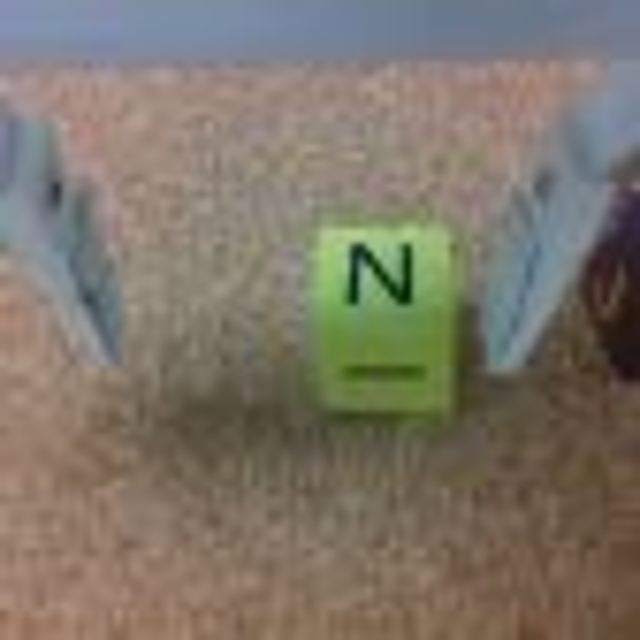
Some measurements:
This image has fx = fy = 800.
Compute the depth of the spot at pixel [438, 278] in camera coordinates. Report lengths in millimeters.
Maybe 196 mm.
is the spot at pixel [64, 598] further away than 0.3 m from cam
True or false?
false
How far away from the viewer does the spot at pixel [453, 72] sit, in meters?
The depth is 0.307 m.
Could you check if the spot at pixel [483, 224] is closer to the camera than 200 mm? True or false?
false
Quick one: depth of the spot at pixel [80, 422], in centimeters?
About 22.3 cm.
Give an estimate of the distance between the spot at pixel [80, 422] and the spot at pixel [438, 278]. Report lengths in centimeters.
Around 10.7 cm, point to point.
